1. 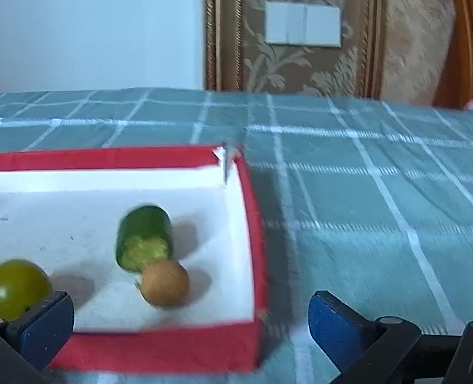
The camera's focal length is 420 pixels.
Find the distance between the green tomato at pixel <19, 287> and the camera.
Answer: 17.7 cm
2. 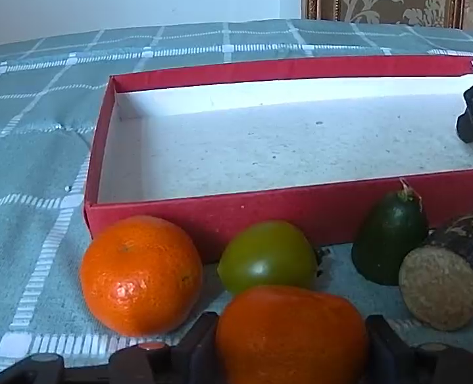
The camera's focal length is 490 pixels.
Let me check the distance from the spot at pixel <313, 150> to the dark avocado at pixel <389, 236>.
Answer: 12.3 cm
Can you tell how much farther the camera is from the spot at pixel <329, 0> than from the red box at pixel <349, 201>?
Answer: 68.2 cm
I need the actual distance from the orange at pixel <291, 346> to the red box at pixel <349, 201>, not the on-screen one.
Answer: 9.3 cm
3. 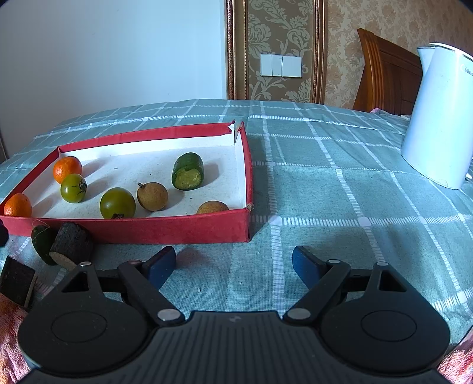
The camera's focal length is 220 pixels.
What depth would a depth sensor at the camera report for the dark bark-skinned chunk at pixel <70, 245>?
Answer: 13.1 cm
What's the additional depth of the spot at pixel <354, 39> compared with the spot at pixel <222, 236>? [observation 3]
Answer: 56.7 cm
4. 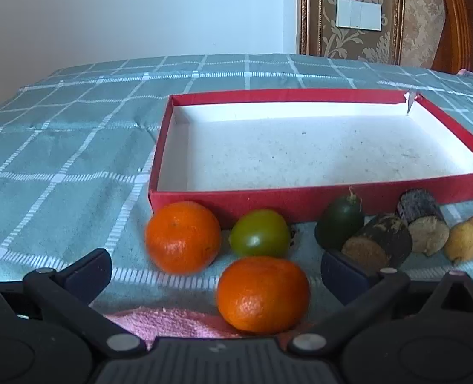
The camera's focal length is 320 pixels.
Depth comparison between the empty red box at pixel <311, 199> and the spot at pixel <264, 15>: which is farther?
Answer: the spot at pixel <264, 15>
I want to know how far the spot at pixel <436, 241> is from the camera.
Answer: 18.2 cm
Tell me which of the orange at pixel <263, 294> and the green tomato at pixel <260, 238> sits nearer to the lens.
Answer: the orange
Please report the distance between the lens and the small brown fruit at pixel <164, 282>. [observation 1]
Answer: 20.2 cm
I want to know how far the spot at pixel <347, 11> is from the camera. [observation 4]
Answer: 80.1 cm
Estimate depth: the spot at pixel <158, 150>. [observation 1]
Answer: 32.2 cm
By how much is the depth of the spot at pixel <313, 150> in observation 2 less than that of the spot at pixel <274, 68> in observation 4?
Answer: 26.5 cm
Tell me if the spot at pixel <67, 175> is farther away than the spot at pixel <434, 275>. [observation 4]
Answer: yes
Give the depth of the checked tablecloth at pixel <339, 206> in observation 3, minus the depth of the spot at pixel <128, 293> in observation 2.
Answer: 5.3 cm
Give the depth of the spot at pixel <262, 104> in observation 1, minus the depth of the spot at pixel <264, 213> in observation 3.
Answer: 37.2 cm
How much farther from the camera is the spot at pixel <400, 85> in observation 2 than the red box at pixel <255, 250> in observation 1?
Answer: 16.7 cm
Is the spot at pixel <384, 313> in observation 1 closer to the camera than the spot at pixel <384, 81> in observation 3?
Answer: yes
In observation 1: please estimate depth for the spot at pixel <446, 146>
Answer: 46.8 cm
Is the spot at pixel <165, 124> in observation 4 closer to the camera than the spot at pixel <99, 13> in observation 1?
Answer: yes
